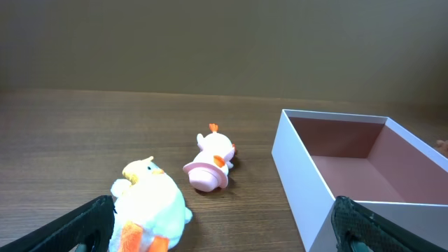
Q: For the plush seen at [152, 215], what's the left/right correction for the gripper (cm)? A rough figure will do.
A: 7 cm left to line up with the plush seen at [152, 215].
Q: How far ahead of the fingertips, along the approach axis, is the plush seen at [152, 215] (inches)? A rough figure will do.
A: 3 in forward.
